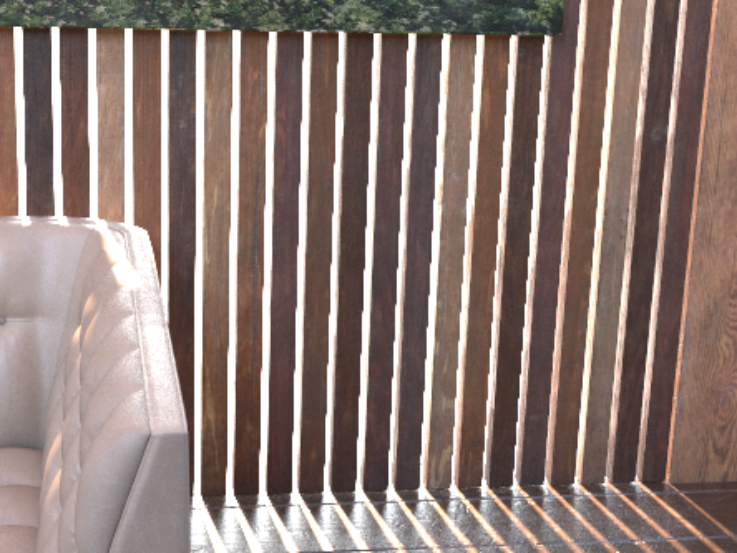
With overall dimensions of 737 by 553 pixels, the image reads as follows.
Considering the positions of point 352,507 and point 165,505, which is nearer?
point 165,505

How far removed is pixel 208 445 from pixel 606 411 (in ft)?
3.93

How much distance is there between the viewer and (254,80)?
3.98 metres

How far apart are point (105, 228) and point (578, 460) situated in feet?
5.40

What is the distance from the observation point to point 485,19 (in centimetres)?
399

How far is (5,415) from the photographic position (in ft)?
12.2

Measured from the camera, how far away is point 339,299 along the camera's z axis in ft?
13.7

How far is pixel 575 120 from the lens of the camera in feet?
13.8

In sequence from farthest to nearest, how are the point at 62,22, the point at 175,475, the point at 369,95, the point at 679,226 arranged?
the point at 679,226 → the point at 369,95 → the point at 62,22 → the point at 175,475

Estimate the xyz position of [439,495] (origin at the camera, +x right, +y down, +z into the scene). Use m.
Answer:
(0.21, 0.65, 4.34)

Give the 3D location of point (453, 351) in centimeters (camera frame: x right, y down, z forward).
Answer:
(25, 22, 428)

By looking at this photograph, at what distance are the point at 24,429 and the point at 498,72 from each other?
1.61 meters

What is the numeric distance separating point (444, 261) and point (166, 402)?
1.84 metres

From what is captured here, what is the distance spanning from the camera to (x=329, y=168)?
161 inches

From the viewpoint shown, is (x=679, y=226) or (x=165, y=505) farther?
(x=679, y=226)

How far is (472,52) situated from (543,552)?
138 cm

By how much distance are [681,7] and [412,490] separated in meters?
1.59

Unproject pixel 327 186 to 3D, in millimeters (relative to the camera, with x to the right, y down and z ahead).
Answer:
(-114, -249, 4093)

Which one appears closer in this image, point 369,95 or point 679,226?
point 369,95

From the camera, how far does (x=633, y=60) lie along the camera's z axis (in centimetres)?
416

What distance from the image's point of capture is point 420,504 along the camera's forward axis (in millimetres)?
4278

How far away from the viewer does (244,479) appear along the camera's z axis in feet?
14.0

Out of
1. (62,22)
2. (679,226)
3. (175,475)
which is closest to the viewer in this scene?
(175,475)
